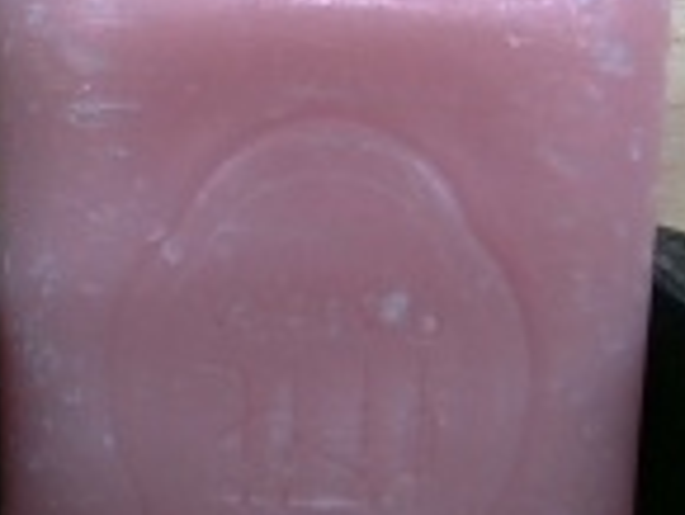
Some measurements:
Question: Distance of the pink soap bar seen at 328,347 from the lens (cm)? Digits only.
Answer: 7.6

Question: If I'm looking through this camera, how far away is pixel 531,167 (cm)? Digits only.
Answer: 7.6

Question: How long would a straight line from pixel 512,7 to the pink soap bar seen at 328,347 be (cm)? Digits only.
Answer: 2.7

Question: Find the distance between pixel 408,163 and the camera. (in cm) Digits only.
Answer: 7.5

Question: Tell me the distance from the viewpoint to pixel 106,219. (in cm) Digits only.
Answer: 7.4

